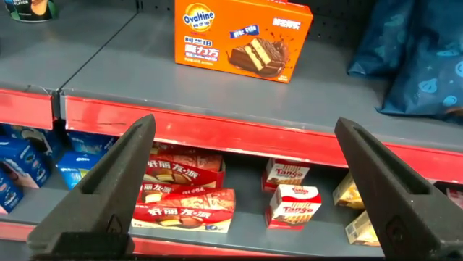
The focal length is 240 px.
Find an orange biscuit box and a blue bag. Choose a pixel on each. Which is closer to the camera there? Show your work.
Orange biscuit box: at (240, 36), depth ≈ 32.6 cm
Blue bag: at (378, 58), depth ≈ 40.4 cm
Comparison: 32.6 < 40.4
Closer to the camera: orange biscuit box
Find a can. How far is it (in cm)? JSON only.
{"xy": [26, 14], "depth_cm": 37.6}
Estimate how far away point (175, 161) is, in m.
0.576
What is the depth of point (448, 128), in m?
0.326
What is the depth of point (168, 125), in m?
0.284
